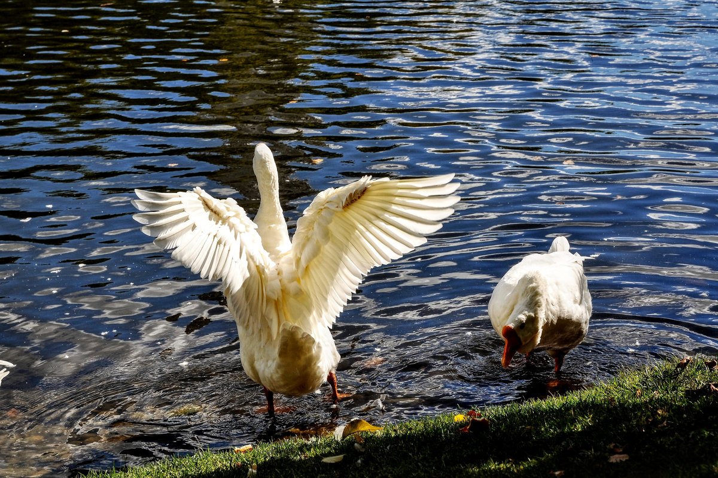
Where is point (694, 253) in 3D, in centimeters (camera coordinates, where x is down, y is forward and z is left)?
(16, 859, -371)

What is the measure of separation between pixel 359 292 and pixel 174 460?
11.2 feet

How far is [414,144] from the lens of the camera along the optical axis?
39.7 feet

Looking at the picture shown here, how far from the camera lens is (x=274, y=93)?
14539mm

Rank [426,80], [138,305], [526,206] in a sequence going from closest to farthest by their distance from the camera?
[138,305] < [526,206] < [426,80]

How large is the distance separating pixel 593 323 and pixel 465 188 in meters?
3.50

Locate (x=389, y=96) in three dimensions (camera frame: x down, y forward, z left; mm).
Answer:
(-2652, 14484, -575)

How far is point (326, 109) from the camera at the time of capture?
13.8 m

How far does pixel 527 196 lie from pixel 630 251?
1.84 m

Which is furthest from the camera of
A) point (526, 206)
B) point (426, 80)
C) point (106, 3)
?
point (106, 3)

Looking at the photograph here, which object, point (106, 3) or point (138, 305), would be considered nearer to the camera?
point (138, 305)

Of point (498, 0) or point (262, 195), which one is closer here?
point (262, 195)

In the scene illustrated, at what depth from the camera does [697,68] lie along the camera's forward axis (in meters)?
15.9

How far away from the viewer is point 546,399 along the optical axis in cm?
560

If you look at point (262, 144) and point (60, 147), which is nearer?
point (262, 144)

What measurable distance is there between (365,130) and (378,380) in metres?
6.68

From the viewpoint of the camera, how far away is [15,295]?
8234mm

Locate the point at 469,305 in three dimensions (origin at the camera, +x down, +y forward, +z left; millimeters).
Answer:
(671, 7875, -1120)

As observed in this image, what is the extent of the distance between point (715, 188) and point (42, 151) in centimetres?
971

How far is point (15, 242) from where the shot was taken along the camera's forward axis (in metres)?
9.25

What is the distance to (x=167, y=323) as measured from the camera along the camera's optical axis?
7816 mm

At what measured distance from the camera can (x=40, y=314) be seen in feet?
26.0

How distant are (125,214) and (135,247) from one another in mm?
901
